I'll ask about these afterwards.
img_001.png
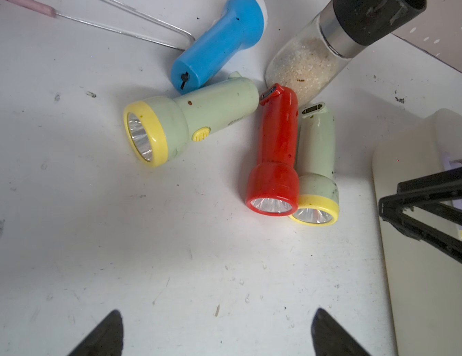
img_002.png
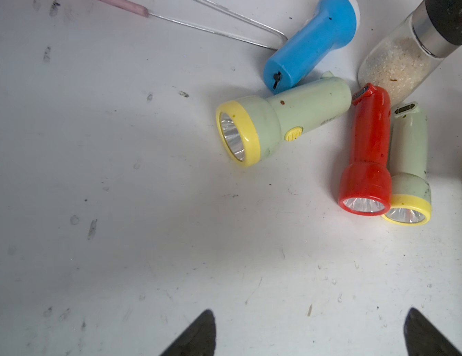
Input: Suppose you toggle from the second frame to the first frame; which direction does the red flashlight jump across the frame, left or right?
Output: left
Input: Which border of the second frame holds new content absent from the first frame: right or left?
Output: left
